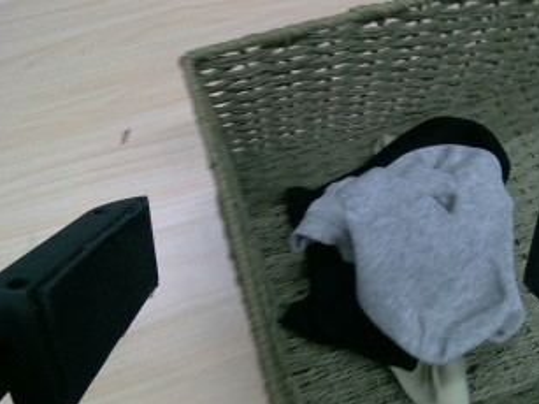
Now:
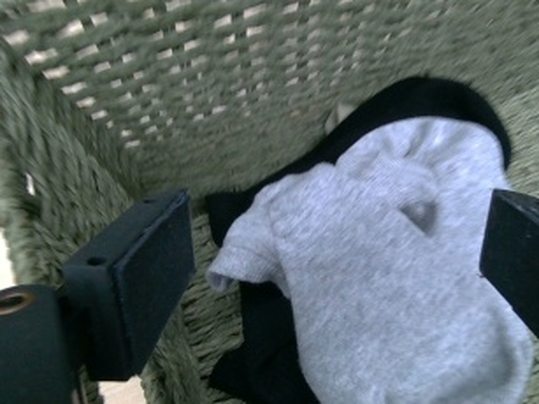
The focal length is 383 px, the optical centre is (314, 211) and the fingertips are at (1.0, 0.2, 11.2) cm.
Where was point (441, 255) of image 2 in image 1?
[458, 225]
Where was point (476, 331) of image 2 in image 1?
[481, 276]
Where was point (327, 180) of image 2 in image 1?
[380, 177]
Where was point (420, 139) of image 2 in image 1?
[444, 158]
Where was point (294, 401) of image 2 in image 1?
[348, 329]
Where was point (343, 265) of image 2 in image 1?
[391, 229]
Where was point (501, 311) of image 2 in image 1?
[497, 261]
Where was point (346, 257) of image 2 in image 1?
[393, 224]
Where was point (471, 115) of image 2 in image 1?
[481, 143]
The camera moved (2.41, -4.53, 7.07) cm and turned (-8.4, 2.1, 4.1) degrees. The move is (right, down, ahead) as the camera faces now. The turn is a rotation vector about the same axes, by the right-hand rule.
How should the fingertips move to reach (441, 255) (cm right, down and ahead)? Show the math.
Match in image 1: (458, 225)
Lens distortion: small
Corrected for the turn = (458, 225) rotated by (8.4, -2.1, -4.1) degrees = (442, 159)
Shift in y = 159 − 255 = -96 px
Pixels from centre = 159 − 211 = -52 px
Depth = (focal length × move down − pixels from centre × move ahead) / shift = (383 × (-4.53) − (-52) × 7.07) / (-96) = (-1734.99 − (-367.64)) / (-96) = -1367.35 / (-96) = 14.2 cm
Right of the camera = (x − centre x) × depth / focal length = (441 − 314) × 14.2 / 383 = 4.7 cm
Down from the camera = (y − centre y) × depth / focal length = (255 − 211) × 14.2 / 383 = 1.6 cm
From the fingertips = (right, down, depth) − fingertips = (4.7, 1.6, 14.2) − (1.0, 0.2, 11.2) = (3.7, 1.4, 3.0) cm
Is that point where the fingertips would close? no
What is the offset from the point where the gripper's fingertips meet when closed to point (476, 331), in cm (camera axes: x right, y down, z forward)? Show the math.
Match in image 1: (481, 276)
Lens distortion: small
Corrected for the turn = (481, 276) rotated by (8.4, -2.1, -4.1) degrees = (465, 208)
Shift in y = 208 − 331 = -123 px
Pixels from centre = 208 − 211 = -3 px
Depth = (focal length × move down − pixels from centre × move ahead) / shift = (383 × (-4.53) − (-3) × 7.07) / (-123) = (-1734.99 − (-21.21)) / (-123) = -1713.78 / (-123) = 13.9 cm
Right of the camera = (x − centre x) × depth / focal length = (476 − 314) × 13.9 / 383 = 5.9 cm
Down from the camera = (y − centre y) × depth / focal length = (331 − 211) × 13.9 / 383 = 4.4 cm
From the fingertips = (right, down, depth) − fingertips = (5.9, 4.4, 13.9) − (1.0, 0.2, 11.2) = (4.9, 4.2, 2.7) cm
Is that point where the fingertips would close? no
